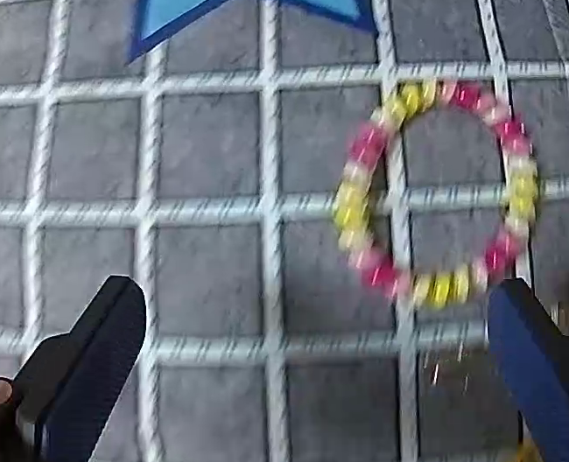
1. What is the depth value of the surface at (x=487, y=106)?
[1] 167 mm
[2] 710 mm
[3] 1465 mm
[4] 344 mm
1
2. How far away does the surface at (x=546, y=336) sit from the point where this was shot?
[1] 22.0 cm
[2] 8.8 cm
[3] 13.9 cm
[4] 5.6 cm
2
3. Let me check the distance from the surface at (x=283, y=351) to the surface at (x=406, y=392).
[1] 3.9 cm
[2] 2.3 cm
1
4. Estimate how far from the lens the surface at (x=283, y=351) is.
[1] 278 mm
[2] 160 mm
2
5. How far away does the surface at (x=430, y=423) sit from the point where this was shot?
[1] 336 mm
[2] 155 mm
2
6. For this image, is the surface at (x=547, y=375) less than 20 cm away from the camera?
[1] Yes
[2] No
1
